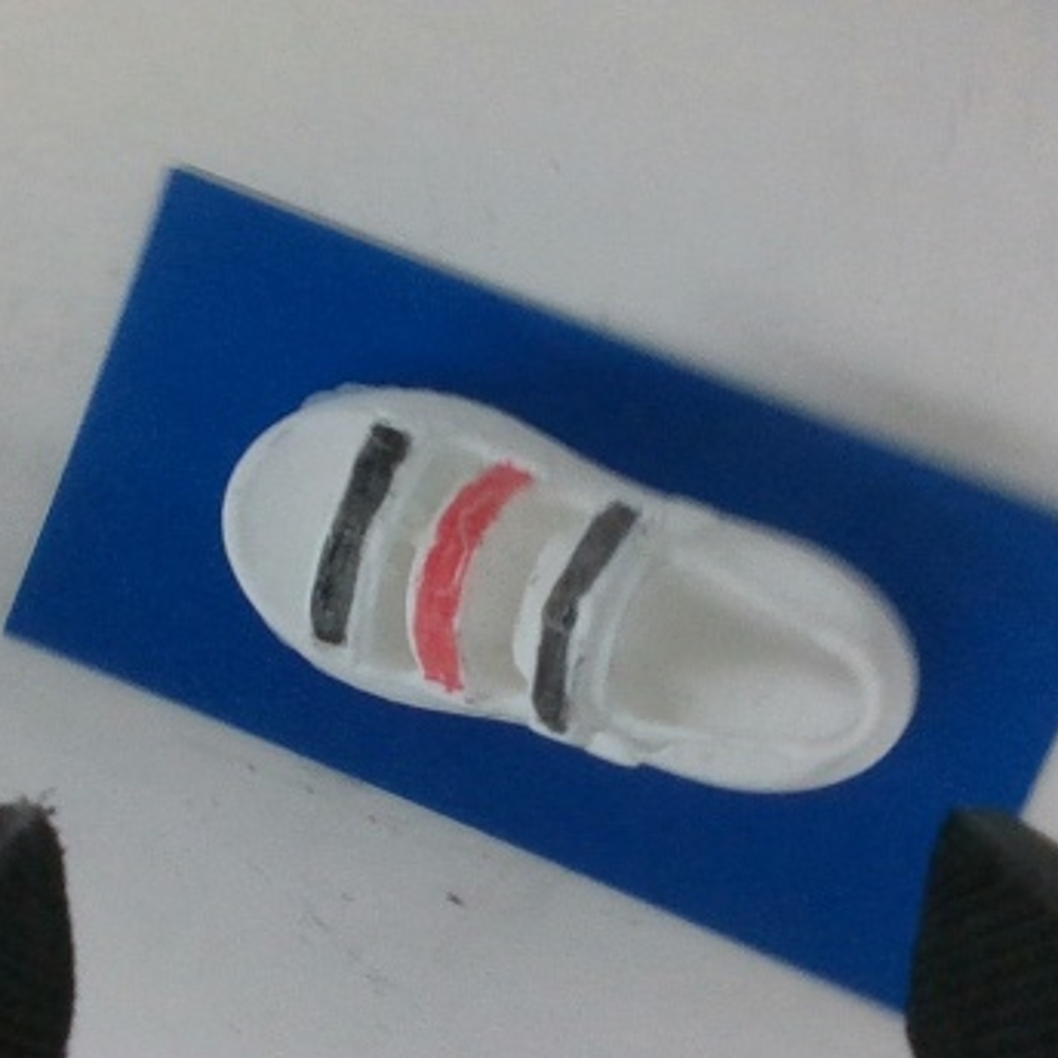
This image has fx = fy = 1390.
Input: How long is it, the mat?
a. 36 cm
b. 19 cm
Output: b
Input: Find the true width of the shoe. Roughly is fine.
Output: 4 cm
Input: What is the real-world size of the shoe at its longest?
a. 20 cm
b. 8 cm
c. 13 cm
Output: c
